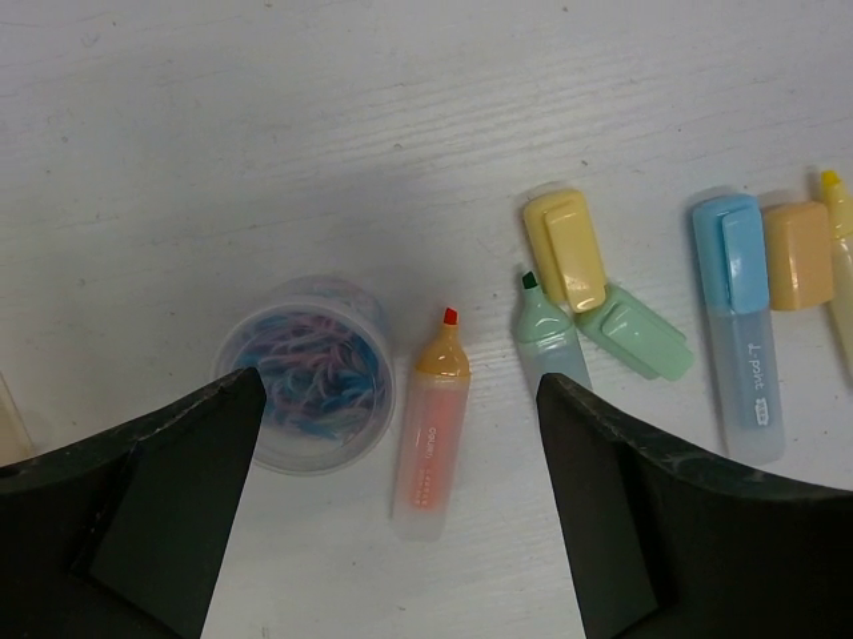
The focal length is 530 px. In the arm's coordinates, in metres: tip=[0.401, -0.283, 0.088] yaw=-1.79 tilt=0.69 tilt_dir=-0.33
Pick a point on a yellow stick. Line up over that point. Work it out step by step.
Yellow stick: at (841, 266)
Where the gripper would land: (390, 333)
Error right in the picture ≈ 0.178 m
Error up in the picture ≈ 0.027 m
Picture right, in the arm's axes = (cos(yaw), sin(yaw)) = (cos(-1.79), sin(-1.79)) = (-0.217, -0.976)
Picture up, in the arm's axes = (-sin(yaw), cos(yaw)) = (0.976, -0.217)
Move = error right × picture right + error up × picture up = 0.178 × (-0.217, -0.976) + 0.027 × (0.976, -0.217) = (-0.012, -0.180) m
Goal = tip + move = (0.401, -0.283) + (-0.012, -0.180) = (0.389, -0.463) m
Distance to move = √((-0.012)² + (-0.180)²) = 0.180 m
Already lined up (within 0.02 m)? 0.180 ≥ 0.02, so no
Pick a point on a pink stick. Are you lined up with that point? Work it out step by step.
Pink stick: at (432, 426)
Where the gripper would land: (390, 333)
Error right in the picture ≈ 0.016 m
Error up in the picture ≈ -0.036 m
Picture right, in the arm's axes = (cos(yaw), sin(yaw)) = (cos(-1.79), sin(-1.79)) = (-0.217, -0.976)
Picture up, in the arm's axes = (-sin(yaw), cos(yaw)) = (0.976, -0.217)
Move = error right × picture right + error up × picture up = 0.016 × (-0.217, -0.976) + (-0.036) × (0.976, -0.217) = (-0.039, -0.008) m
Goal = tip + move = (0.401, -0.283) + (-0.039, -0.008) = (0.362, -0.291) m
Distance to move = √((-0.039)² + (-0.008)²) = 0.040 m
Lined up (within 0.02 m)? 0.040 ≥ 0.02, so no
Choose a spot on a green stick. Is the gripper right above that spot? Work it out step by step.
Green stick: at (547, 340)
Where the gripper would land: (390, 333)
Error right in the picture ≈ 0.062 m
Error up in the picture ≈ -0.001 m
Picture right, in the arm's axes = (cos(yaw), sin(yaw)) = (cos(-1.79), sin(-1.79)) = (-0.217, -0.976)
Picture up, in the arm's axes = (-sin(yaw), cos(yaw)) = (0.976, -0.217)
Move = error right × picture right + error up × picture up = 0.062 × (-0.217, -0.976) + (-0.001) × (0.976, -0.217) = (-0.014, -0.060) m
Goal = tip + move = (0.401, -0.283) + (-0.014, -0.060) = (0.387, -0.343) m
Distance to move = √((-0.014)² + (-0.060)²) = 0.062 m
Lined up (within 0.02 m)? 0.062 ≥ 0.02, so no
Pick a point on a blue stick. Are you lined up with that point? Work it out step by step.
Blue stick: at (739, 326)
Where the gripper would land: (390, 333)
Error right in the picture ≈ 0.139 m
Error up in the picture ≈ 0.004 m
Picture right, in the arm's axes = (cos(yaw), sin(yaw)) = (cos(-1.79), sin(-1.79)) = (-0.217, -0.976)
Picture up, in the arm's axes = (-sin(yaw), cos(yaw)) = (0.976, -0.217)
Move = error right × picture right + error up × picture up = 0.139 × (-0.217, -0.976) + 0.004 × (0.976, -0.217) = (-0.026, -0.137) m
Goal = tip + move = (0.401, -0.283) + (-0.026, -0.137) = (0.375, -0.420) m
Distance to move = √((-0.026)² + (-0.137)²) = 0.139 m
Lined up (within 0.02 m)? 0.139 ≥ 0.02, so no
